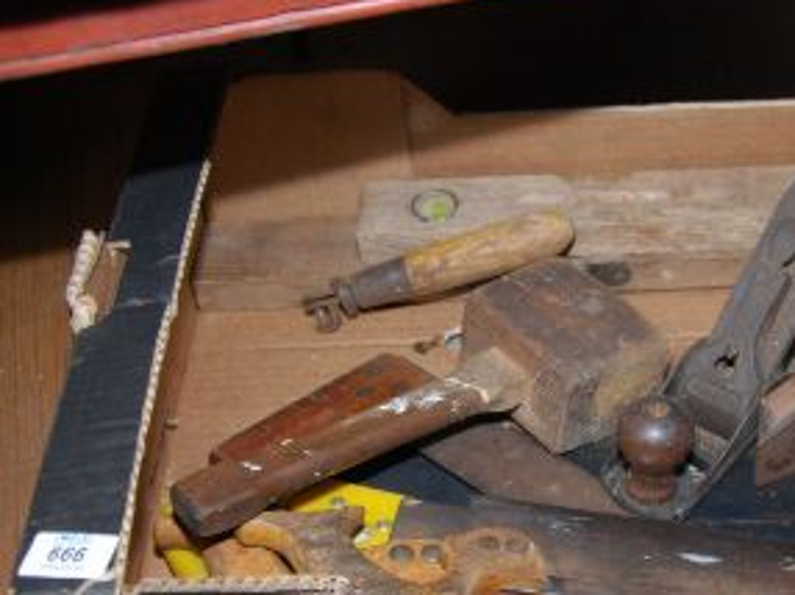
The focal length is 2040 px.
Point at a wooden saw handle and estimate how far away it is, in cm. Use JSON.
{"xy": [407, 563], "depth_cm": 104.6}
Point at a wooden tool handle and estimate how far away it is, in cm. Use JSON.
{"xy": [340, 446], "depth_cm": 110.4}
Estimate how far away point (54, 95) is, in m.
1.469
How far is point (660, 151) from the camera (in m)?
1.304
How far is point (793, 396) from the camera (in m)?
1.154
